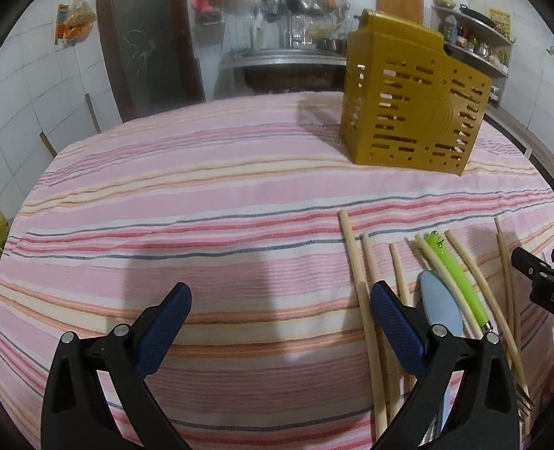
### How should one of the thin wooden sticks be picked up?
Grip gently around its middle

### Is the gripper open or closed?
Open

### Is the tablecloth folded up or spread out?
Spread out

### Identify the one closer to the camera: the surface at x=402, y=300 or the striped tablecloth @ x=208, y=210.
I'd say the surface at x=402, y=300.

